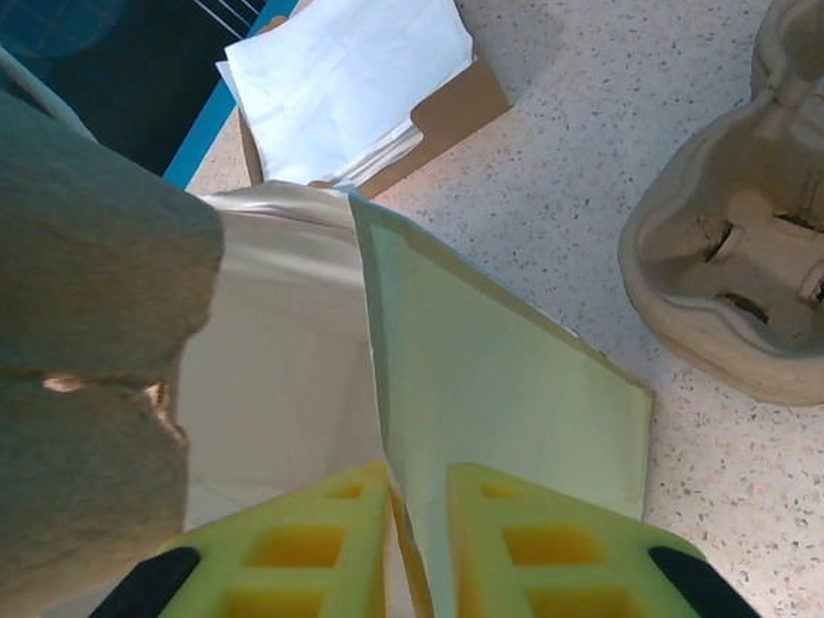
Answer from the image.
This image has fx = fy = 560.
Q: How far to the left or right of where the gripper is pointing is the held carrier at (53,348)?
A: 4.2 centimeters to the left
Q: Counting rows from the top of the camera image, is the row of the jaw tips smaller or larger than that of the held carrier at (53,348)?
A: larger
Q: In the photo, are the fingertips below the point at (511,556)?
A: no
